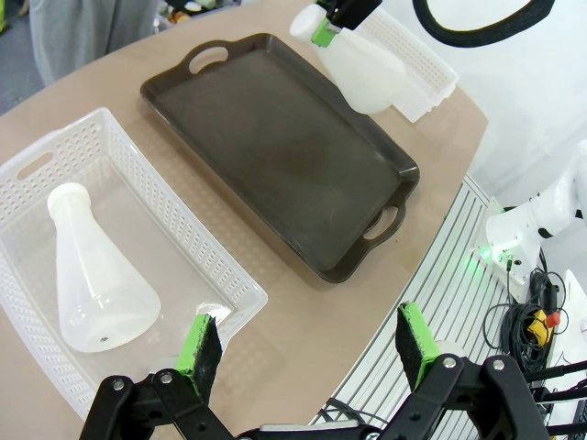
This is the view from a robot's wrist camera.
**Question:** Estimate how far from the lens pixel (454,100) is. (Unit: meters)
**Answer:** Roughly 0.748m from the viewpoint.

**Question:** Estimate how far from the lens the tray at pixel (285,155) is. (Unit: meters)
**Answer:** Roughly 0.472m from the viewpoint.

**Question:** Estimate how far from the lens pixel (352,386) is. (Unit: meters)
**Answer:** Roughly 0.523m from the viewpoint.

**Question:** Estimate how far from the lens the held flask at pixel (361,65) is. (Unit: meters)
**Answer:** Roughly 0.387m from the viewpoint.

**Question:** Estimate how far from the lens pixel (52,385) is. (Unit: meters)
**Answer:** Roughly 0.260m from the viewpoint.

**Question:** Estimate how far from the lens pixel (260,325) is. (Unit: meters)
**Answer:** Roughly 0.373m from the viewpoint.

